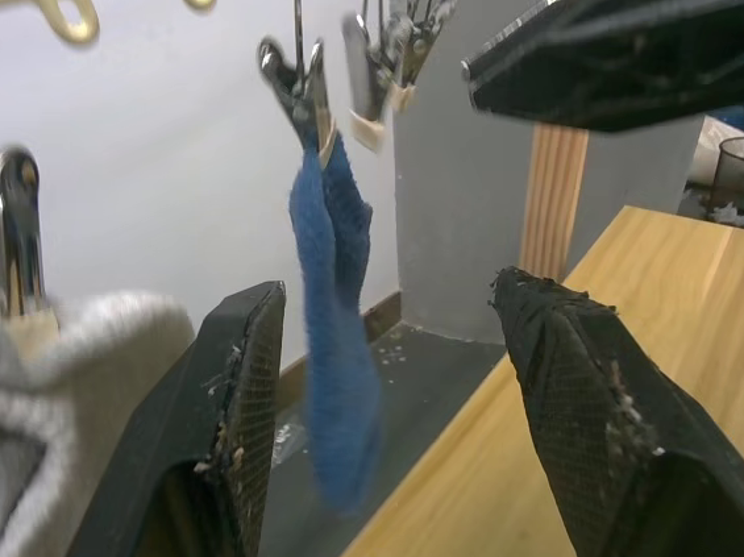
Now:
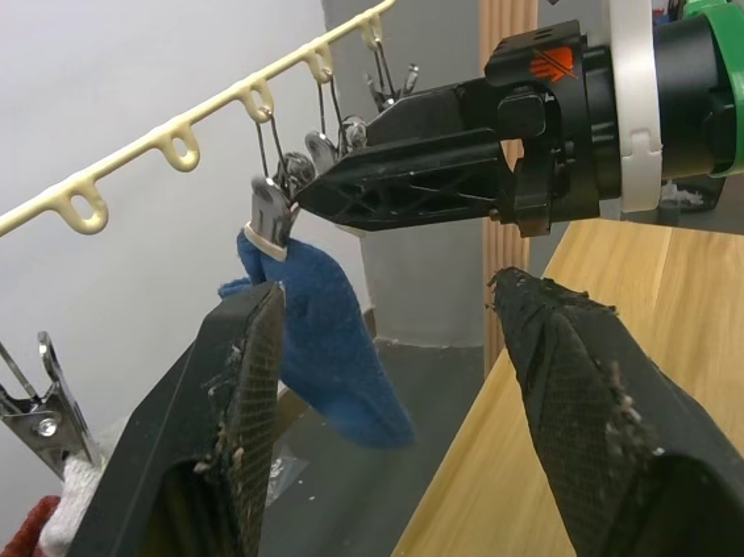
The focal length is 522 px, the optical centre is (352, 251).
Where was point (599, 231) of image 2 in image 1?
[651, 223]
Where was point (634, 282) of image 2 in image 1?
[683, 275]
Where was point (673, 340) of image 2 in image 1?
[720, 337]
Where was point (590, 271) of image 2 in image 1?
[636, 260]
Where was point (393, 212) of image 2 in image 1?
moved
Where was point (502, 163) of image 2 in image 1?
moved
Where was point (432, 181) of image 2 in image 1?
moved
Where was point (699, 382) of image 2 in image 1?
out of view
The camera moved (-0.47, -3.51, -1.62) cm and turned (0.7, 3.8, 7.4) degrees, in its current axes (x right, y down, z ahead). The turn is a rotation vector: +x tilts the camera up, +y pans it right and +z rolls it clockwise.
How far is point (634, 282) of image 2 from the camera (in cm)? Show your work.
Same point in image 1: (683, 275)
Lens distortion: small
Corrected for the turn = (683, 275) rotated by (-0.7, -3.8, -7.4) degrees = (637, 241)
Parallax in y = 241 - 282 = -41 px
Pixels from centre = 241 - 251 = -10 px
Depth = (focal length · move down - pixels from centre · move ahead) / parallax = (522 · (-3.51) - (-10) · (-1.62)) / (-41) = (-1832.22 - 16.2) / (-41) = -1848.42 / (-41) = 45.1 cm
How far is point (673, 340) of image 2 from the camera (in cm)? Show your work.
Same point in image 1: (720, 337)
Lens distortion: too large to triangulate
Estimated depth ≈ 38.9 cm
